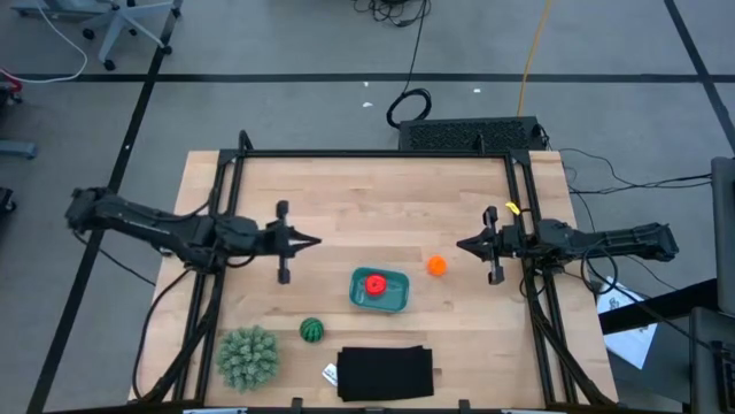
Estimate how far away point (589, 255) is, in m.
0.90
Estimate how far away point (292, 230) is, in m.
0.82
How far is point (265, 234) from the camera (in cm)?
77.3
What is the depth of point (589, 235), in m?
0.85
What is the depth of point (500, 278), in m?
0.81
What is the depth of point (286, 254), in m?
0.80
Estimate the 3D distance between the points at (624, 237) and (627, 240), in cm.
1.0
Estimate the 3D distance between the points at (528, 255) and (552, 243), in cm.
9.2
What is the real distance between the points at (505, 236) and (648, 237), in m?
0.33
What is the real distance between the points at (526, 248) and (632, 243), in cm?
23.6
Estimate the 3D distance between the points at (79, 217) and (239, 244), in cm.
34.2
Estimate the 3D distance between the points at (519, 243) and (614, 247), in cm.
22.3
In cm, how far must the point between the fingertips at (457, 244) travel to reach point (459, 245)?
0.8
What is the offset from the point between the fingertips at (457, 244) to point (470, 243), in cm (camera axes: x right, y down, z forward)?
3.0, -0.3, 0.1
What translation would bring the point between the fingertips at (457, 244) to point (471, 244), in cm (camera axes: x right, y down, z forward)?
3.0, -0.1, -1.1
